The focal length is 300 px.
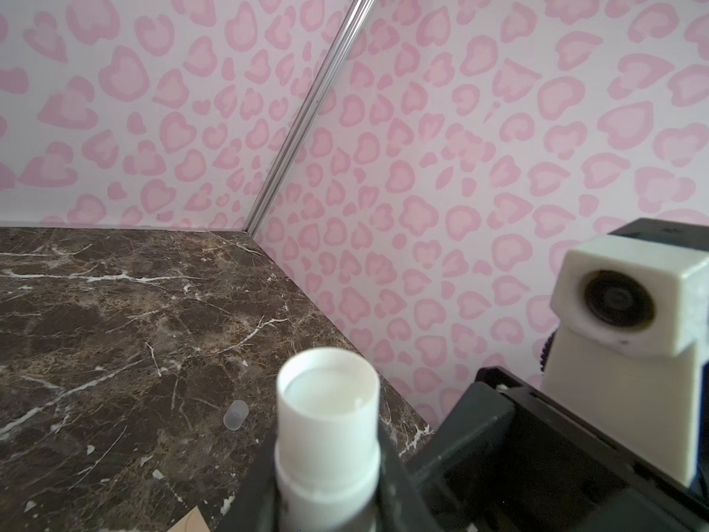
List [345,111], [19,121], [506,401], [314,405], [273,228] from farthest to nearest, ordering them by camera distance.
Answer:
[273,228], [345,111], [19,121], [506,401], [314,405]

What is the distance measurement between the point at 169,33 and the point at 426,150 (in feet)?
1.715

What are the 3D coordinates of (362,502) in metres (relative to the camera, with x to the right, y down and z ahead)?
(0.001, 0.048, 0.065)

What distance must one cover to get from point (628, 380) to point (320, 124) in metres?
0.786

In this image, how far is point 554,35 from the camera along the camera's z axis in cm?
59.1

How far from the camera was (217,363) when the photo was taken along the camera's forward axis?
1.422 ft

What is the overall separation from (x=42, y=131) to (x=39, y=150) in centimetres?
2.6

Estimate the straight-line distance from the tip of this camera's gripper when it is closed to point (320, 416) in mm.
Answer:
42

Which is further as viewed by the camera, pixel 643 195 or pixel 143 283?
pixel 643 195

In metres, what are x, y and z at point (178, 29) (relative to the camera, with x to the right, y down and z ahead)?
(-0.283, -0.354, 0.449)

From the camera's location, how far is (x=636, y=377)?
0.383ft

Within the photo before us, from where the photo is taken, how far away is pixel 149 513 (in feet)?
0.860

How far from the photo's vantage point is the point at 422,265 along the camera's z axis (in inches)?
27.93

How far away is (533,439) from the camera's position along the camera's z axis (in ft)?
0.438

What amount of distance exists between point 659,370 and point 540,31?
70.3 centimetres

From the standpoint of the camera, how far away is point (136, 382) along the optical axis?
0.339 metres

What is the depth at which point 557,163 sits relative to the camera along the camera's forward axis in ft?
1.977

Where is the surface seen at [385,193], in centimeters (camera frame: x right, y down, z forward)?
(6.9, -16.4, 72.9)

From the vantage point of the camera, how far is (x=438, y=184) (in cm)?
68.4

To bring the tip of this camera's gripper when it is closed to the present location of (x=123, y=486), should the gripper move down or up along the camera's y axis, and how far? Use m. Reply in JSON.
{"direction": "down", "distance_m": 0.146}

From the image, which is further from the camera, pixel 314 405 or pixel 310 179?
pixel 310 179

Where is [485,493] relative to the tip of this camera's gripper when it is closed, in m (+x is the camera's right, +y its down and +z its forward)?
(0.072, 0.050, 0.055)

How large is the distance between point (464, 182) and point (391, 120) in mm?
216

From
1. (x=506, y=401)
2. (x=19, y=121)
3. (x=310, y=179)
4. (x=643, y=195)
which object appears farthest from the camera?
(x=310, y=179)

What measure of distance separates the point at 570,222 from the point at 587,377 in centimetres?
57.5

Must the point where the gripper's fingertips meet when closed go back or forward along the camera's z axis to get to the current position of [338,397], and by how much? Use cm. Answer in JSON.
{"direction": "back", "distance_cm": 3.0}
